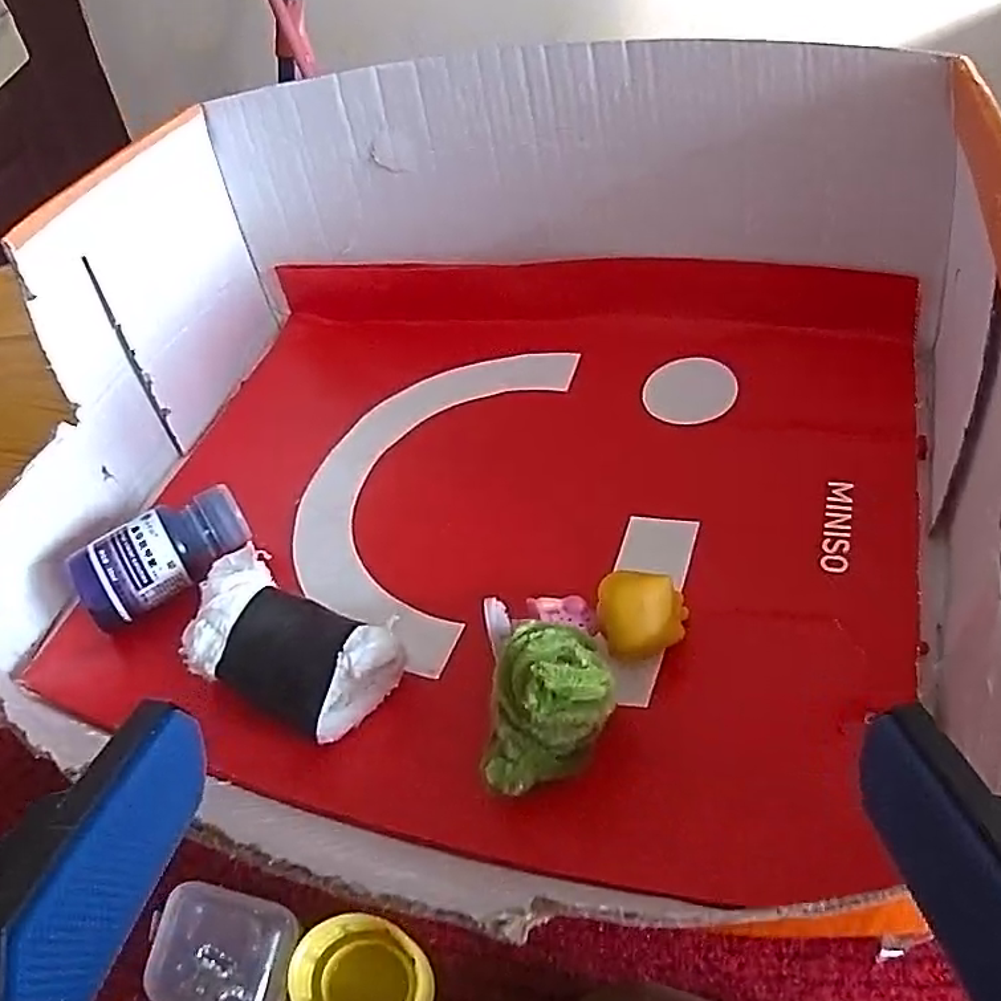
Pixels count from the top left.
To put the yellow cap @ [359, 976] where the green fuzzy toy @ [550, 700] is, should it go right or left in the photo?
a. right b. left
a
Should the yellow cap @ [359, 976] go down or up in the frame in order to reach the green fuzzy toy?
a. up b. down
a
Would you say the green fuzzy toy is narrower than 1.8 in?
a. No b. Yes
b
